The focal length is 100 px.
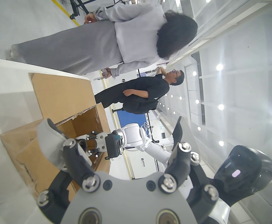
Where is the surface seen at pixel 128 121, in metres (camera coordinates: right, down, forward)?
(-0.051, 0.251, 3.461)

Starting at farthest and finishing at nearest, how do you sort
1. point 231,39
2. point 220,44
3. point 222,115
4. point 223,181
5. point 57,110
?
point 222,115, point 220,44, point 231,39, point 223,181, point 57,110

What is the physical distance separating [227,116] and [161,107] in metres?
4.102

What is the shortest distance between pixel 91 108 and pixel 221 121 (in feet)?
14.718

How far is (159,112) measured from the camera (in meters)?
7.165

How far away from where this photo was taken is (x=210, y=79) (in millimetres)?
3459

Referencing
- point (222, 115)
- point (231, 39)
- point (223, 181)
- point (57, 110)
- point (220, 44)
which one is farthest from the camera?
point (222, 115)

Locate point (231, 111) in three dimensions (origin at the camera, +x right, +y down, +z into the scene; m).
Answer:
(3.150, -0.068, 2.993)

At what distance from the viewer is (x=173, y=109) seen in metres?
6.176

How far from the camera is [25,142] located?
9.91 inches

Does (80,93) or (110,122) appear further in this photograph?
(110,122)

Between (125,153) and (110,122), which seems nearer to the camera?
(110,122)

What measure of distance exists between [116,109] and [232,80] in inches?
140.28

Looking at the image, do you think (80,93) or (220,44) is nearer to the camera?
(80,93)

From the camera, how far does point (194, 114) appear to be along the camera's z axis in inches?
185.21

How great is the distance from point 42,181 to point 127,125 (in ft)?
1.105

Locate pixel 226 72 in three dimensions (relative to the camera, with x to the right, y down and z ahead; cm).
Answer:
(289.8, -123.6, 287.5)

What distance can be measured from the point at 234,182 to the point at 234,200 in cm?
8.6

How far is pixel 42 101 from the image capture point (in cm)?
20.5

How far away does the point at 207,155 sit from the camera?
4.150 meters

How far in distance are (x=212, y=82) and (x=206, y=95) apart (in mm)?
553

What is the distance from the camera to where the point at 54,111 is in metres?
0.237

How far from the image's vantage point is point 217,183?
17.46 inches
